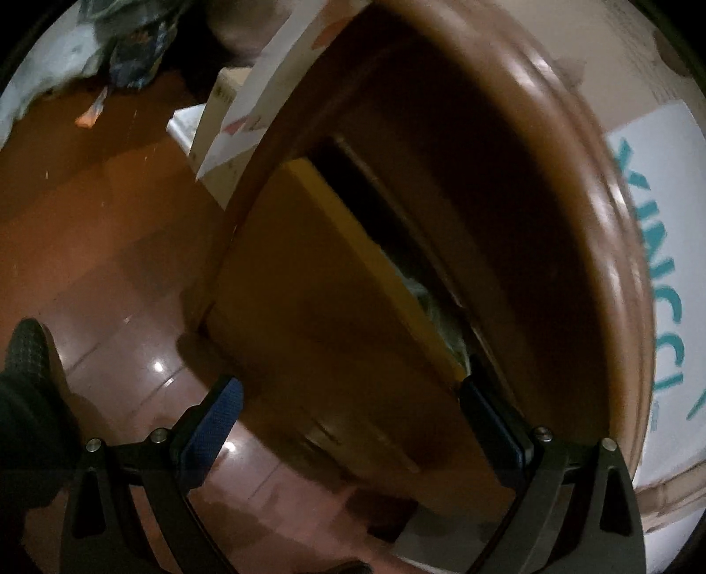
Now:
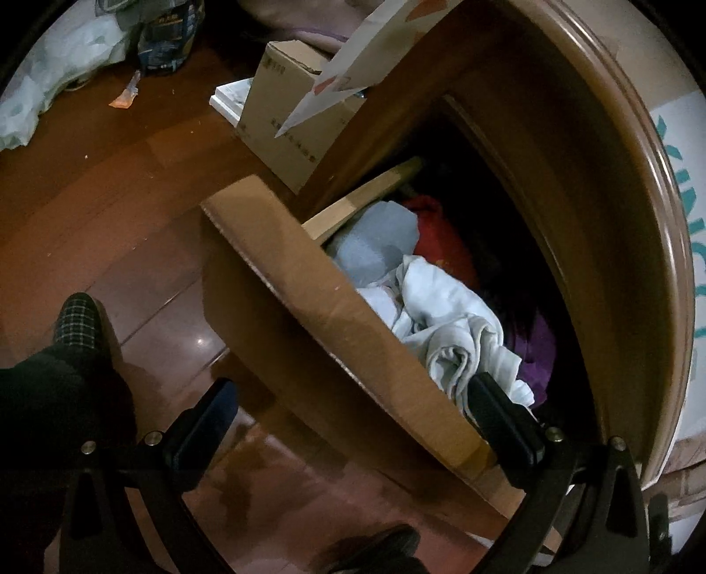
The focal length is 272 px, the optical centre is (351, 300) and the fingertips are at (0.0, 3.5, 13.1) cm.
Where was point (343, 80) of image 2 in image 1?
[254, 119]
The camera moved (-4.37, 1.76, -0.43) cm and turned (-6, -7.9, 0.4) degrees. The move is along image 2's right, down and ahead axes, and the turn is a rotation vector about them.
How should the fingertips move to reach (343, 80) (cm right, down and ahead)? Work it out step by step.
Match in image 1: (254, 119)
Lens distortion: too large to triangulate
Depth by eye ≈ 15.9 cm
Right of the camera ≈ -0.6 cm
Down from the camera ≈ -16.9 cm
Offset = (right, down, depth) − fingertips = (-0.6, -16.9, 15.9) − (0.0, 3.5, 13.1) = (-0.6, -20.4, 2.8) cm
Between the fingers? no
